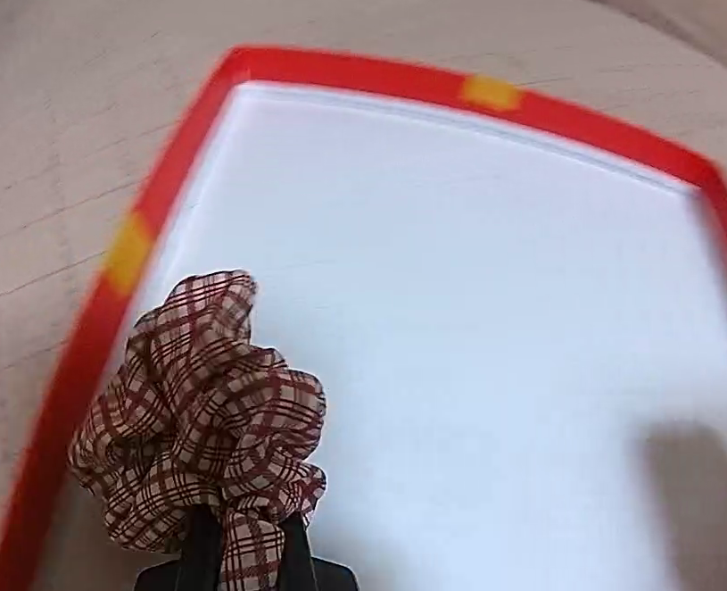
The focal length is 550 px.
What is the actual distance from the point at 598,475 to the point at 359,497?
0.259 feet

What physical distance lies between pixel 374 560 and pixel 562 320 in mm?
110

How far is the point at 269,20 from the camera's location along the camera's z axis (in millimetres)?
322

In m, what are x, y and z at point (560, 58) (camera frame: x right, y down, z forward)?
(0.143, -0.166, 0.342)

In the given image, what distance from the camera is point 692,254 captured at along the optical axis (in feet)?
0.764

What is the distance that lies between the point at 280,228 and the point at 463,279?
6.9cm

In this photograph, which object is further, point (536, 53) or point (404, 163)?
point (536, 53)

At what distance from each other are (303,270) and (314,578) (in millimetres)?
121

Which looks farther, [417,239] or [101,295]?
[417,239]

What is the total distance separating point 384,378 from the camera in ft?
0.554

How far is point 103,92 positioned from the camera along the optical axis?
0.265 metres

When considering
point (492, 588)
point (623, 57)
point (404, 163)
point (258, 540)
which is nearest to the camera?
point (258, 540)

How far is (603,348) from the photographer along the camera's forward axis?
0.621 feet

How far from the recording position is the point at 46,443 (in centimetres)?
12.3

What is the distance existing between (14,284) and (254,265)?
0.315 feet

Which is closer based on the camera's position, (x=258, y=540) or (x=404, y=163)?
(x=258, y=540)

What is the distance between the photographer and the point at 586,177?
0.818 ft

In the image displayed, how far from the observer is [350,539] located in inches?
5.43

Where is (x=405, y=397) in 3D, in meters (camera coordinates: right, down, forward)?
(0.013, 0.031, 0.166)

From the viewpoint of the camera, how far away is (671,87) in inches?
13.99

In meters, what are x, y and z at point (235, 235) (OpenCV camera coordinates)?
(-0.046, -0.023, 0.197)

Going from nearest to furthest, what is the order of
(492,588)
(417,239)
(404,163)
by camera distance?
(492,588) → (417,239) → (404,163)

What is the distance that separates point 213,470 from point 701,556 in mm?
164
